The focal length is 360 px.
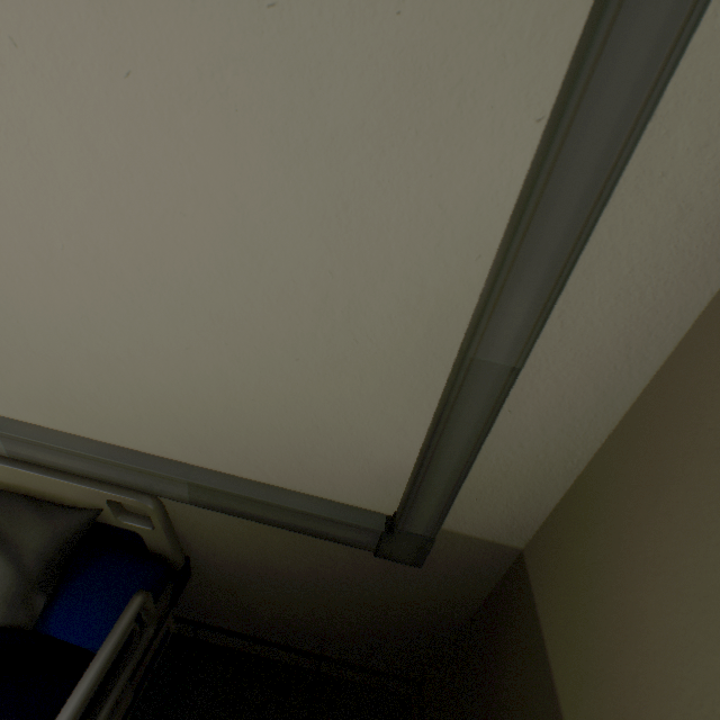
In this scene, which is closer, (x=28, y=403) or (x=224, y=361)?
(x=224, y=361)

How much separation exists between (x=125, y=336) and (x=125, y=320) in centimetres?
4

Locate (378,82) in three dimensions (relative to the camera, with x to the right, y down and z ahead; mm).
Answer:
(24, -365, 474)

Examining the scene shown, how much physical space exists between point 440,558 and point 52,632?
98cm

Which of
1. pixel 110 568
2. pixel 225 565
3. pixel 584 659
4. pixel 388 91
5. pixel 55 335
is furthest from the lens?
pixel 225 565

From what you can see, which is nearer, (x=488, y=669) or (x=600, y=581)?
(x=600, y=581)

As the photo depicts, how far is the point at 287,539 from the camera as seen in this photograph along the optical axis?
1.03m

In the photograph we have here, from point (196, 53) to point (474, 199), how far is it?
43 cm

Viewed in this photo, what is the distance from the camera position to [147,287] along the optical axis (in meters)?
0.68

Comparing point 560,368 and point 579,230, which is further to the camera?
point 560,368

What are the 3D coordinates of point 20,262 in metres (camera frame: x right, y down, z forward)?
(-0.66, -0.19, 0.70)

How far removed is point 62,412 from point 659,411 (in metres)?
1.28

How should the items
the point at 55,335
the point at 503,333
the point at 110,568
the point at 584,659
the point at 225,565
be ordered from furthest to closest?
the point at 225,565 > the point at 110,568 > the point at 55,335 > the point at 584,659 > the point at 503,333

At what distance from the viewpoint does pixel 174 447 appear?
905 millimetres

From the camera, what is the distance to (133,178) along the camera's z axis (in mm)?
585

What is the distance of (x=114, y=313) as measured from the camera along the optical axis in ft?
2.38

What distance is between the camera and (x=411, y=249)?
22.6 inches

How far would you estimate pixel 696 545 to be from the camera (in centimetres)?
48

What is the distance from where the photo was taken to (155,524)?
3.33ft

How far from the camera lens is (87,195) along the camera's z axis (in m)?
0.61

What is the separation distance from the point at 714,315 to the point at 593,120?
1.14 ft

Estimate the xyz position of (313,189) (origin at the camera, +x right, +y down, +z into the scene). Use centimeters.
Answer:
(-7, -26, 55)

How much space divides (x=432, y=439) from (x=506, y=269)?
348 millimetres
